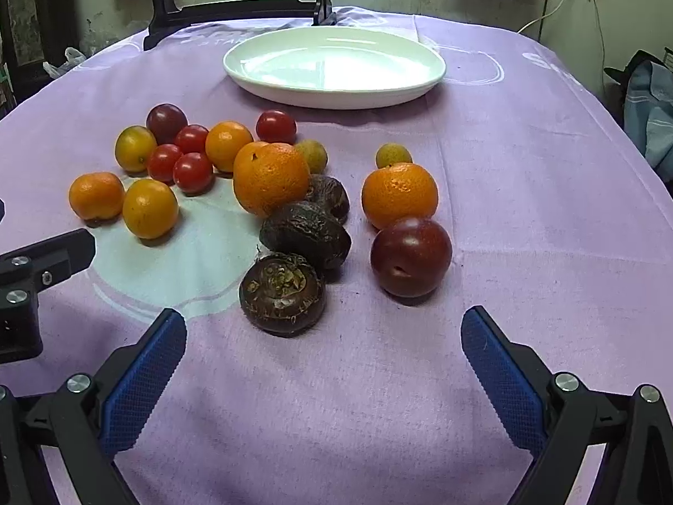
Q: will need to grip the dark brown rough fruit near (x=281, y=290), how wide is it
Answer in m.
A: 0.039 meters
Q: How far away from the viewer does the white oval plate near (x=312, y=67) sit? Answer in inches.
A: 15.7 inches
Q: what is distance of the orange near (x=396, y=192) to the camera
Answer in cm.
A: 18.4 centimeters
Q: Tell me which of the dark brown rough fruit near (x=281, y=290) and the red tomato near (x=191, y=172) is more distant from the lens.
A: The red tomato
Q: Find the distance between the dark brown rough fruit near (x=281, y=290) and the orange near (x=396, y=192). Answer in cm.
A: 8.0 centimeters
